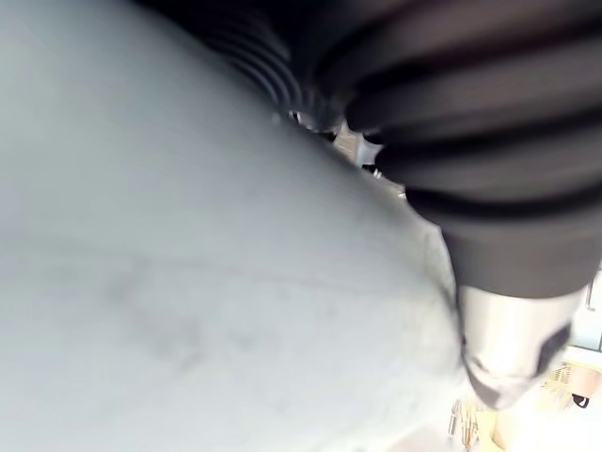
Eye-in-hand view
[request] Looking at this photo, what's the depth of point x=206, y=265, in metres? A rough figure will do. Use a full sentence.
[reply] From the lens, point x=206, y=265 is about 0.05 m away.
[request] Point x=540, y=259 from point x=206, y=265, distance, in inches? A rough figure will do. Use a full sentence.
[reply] Between point x=540, y=259 and point x=206, y=265, the distance is 3 in.
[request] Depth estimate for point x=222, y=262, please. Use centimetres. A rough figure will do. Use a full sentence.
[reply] The camera is separated from point x=222, y=262 by 5 cm.
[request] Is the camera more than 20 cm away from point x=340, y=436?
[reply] No.
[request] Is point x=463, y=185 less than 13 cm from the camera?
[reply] Yes.
